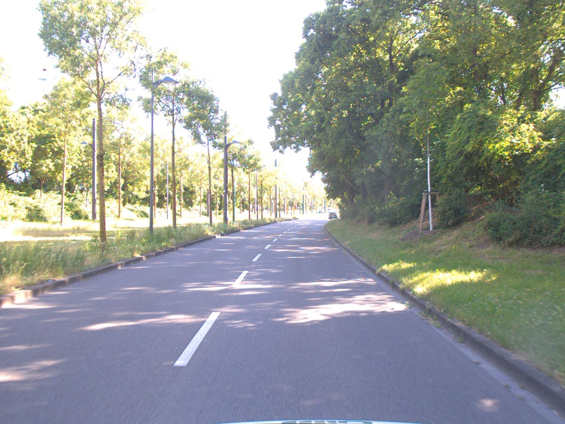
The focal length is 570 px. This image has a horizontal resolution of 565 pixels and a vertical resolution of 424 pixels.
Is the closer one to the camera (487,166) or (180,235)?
(487,166)

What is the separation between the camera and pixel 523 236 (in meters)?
13.8

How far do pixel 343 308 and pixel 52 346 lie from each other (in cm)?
443

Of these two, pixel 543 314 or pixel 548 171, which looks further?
pixel 548 171

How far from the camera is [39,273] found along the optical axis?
11124mm

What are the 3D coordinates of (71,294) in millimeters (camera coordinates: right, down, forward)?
(-3773, 1399, 10320)

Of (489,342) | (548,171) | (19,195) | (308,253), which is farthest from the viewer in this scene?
(19,195)

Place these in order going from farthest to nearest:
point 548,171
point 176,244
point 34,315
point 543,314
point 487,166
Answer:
point 176,244 → point 487,166 → point 548,171 → point 34,315 → point 543,314

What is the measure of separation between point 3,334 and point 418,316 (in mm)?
5585

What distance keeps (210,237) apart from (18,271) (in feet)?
62.1

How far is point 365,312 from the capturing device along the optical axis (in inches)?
345

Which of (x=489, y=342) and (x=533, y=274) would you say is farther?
(x=533, y=274)

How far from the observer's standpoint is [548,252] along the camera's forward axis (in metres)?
12.9

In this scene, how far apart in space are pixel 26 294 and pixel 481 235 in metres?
11.5

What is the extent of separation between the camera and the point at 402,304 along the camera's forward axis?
9.61 m

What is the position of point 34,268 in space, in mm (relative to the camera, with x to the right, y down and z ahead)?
(-5103, 1099, 11855)

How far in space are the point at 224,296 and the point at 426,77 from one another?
12012mm

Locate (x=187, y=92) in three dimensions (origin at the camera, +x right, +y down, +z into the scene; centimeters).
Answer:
(-416, -496, 2502)

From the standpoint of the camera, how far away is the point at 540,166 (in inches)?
604

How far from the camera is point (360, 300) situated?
395 inches

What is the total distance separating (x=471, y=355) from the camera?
20.5ft

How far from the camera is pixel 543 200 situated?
14271 mm

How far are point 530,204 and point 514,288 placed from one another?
6.06 metres
